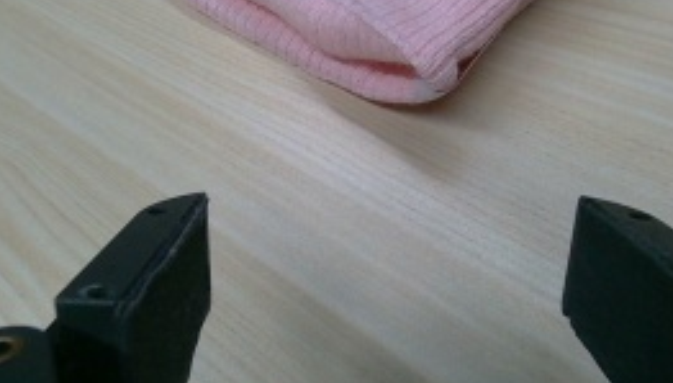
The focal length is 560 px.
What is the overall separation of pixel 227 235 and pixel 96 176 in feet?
0.17

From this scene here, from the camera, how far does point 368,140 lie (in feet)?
0.52

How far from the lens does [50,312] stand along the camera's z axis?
149 mm

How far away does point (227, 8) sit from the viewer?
19.1 centimetres

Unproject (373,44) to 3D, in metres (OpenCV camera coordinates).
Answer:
(0.010, -0.038, 0.144)

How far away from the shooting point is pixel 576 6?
0.545 feet

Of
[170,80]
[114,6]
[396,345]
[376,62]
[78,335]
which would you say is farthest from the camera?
[114,6]

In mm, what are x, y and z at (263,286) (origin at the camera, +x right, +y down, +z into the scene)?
(-19, 24, 143)

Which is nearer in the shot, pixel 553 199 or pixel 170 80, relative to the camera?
pixel 553 199

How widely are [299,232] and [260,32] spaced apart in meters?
0.07

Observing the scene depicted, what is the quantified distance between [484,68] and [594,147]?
39mm

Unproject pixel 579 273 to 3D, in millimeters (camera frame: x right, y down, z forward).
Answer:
(40, 13, 91)

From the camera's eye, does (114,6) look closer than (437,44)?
No

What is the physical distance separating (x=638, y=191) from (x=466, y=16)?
0.196 feet

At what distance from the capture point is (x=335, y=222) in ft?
0.48

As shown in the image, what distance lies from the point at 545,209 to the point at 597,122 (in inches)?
1.16

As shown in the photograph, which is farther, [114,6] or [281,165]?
[114,6]

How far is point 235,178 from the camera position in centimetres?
16.2

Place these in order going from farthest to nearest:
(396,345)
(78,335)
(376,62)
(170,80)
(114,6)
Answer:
(114,6) > (170,80) > (376,62) > (396,345) > (78,335)

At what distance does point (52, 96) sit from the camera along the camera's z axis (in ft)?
0.65

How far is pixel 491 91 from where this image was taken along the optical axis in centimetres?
15.8

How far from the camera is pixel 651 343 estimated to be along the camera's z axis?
0.244 ft

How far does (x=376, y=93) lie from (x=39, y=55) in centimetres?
13.8
